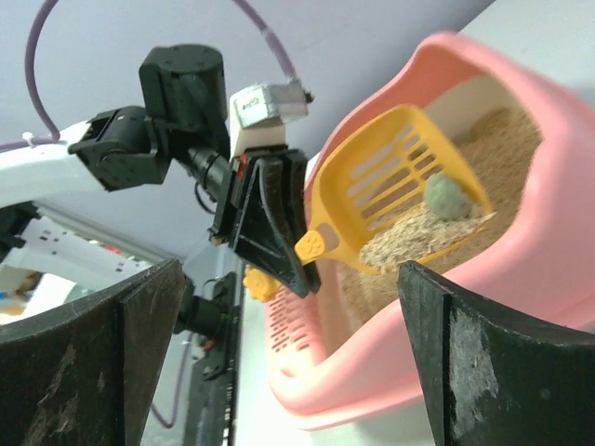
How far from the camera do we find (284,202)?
323 millimetres

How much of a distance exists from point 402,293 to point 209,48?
27.9 centimetres

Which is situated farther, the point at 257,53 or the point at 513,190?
the point at 257,53

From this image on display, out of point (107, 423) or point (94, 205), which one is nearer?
point (107, 423)

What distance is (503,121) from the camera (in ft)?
1.207

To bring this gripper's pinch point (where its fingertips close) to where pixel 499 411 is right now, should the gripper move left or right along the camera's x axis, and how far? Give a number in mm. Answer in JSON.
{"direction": "right", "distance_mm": 45}

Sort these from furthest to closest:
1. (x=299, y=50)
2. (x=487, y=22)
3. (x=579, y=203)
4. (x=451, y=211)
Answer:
(x=299, y=50) > (x=487, y=22) > (x=451, y=211) > (x=579, y=203)

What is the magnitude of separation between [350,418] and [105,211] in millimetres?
761

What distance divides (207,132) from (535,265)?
0.894 ft

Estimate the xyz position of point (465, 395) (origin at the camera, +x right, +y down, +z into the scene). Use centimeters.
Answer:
(4.1, 4.4, 9.2)

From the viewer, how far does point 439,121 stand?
1.265ft

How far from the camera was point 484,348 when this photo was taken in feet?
0.271

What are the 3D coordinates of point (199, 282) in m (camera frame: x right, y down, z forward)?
(-0.241, 0.141, 0.836)

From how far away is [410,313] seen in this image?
0.135 meters

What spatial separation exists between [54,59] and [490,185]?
2.274ft

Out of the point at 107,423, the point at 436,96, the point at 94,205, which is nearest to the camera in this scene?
the point at 107,423

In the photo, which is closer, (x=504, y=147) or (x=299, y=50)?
(x=504, y=147)

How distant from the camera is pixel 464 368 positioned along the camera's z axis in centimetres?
9.2

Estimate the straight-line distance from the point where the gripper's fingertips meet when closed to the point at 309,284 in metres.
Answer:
0.177

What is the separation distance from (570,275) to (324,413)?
20.8cm

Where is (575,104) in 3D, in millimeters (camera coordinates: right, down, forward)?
(168, -72, 225)

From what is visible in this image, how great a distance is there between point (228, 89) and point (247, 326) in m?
0.421

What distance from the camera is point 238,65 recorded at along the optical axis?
0.632 m

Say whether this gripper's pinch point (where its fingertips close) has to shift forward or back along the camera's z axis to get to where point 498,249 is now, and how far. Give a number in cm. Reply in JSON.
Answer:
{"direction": "forward", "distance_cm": 5.0}

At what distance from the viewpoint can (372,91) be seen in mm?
670

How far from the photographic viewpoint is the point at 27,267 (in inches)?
20.14

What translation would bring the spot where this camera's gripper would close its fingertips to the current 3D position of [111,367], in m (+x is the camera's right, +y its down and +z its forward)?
(-0.044, 0.019, -0.061)
